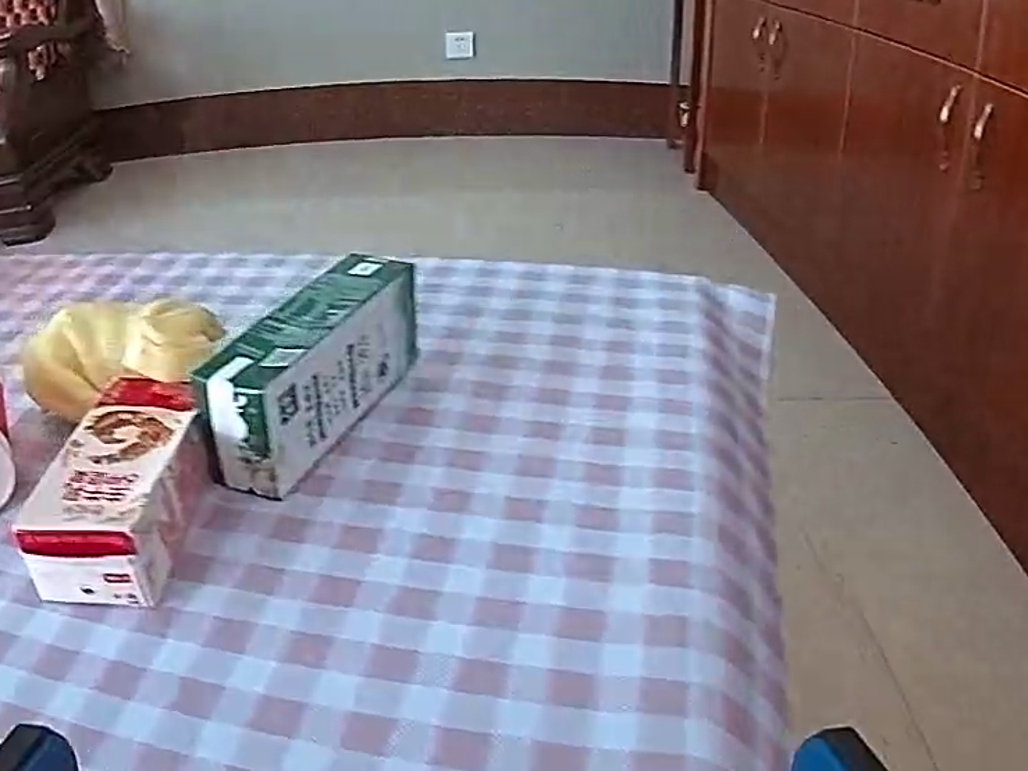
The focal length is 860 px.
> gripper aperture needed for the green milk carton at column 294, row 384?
Approx. 6.4 centimetres.
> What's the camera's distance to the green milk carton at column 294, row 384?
Approx. 33.3 centimetres.
